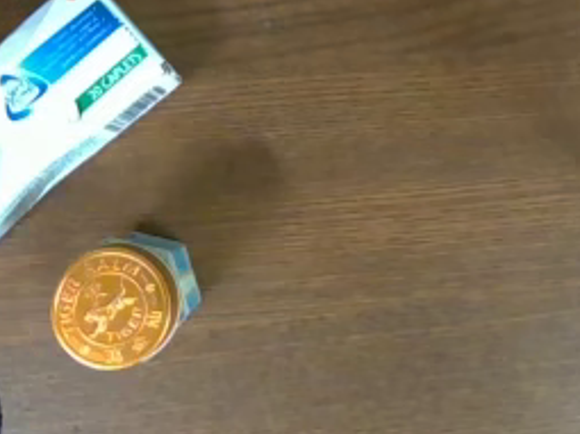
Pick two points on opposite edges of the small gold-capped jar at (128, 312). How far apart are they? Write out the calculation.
True span ~ 4.0 cm
Opposite edges: (102, 244), (147, 361)
Apparent span = sqrt((147 - 102)**2 + (361 - 244)**2) = 125 px
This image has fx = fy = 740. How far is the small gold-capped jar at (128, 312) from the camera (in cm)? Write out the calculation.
Distance = focal length * true span / apparent span = 740 * 4.0 / 125 = 23.7 cm
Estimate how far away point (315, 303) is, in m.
0.288
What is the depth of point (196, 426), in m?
0.282
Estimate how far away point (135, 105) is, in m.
0.270
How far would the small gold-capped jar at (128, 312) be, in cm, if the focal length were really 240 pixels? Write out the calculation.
Distance = focal length * true span / apparent span = 240 * 4.0 / 125 = 7.7 cm
